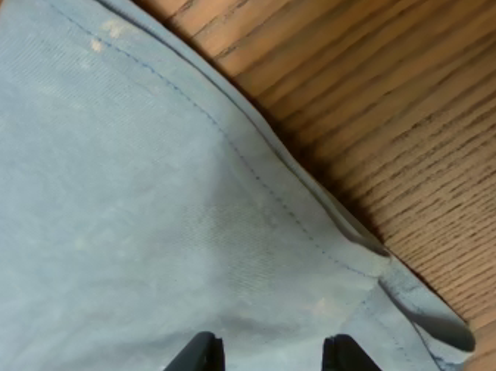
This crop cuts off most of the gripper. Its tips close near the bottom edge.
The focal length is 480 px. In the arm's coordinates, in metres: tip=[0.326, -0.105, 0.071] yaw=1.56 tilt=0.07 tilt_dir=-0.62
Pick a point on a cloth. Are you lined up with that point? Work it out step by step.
Cloth: pixel (96, 220)
Going straight down, the gripper lands at: (280, 179)
Error right in the picture ≈ -0.069 m
Error up in the picture ≈ -0.019 m
Picture right, in the arm's axes = (cos(yaw), sin(yaw)) = (cos(1.56), sin(1.56)) = (0.011, 1.000)
Picture up, in the arm's axes = (-sin(yaw), cos(yaw)) = (-1.000, 0.011)
Move = error right * picture right + error up * picture up = -0.069 * (0.011, 1.000) + (-0.019) * (-1.000, 0.011) = (0.018, -0.069) m
New position = tip + move = (0.326, -0.105) + (0.018, -0.069) = (0.344, -0.174) m
Distance to move = sqrt(0.018^2 + (-0.069)^2) = 0.071 m
Lined up (within 0.02 m)? 0.071 >= 0.02, so no
